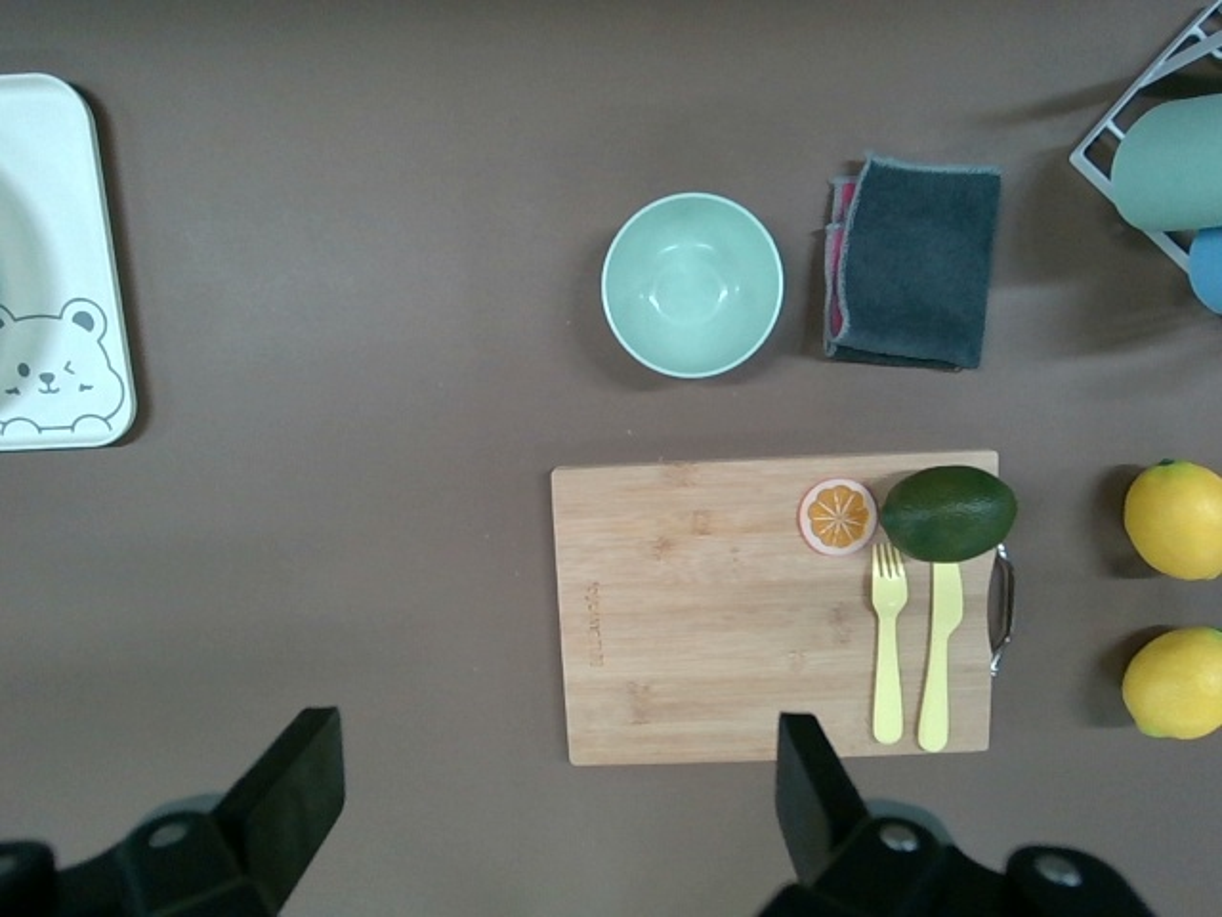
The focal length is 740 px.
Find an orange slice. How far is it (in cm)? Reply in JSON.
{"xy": [837, 516], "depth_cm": 54.9}
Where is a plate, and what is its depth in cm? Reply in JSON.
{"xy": [65, 362], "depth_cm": 56.4}
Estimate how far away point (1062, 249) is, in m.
0.534
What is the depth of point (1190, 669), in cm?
52.0
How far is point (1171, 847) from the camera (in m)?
0.592
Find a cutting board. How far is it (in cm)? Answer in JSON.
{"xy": [707, 625], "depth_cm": 56.9}
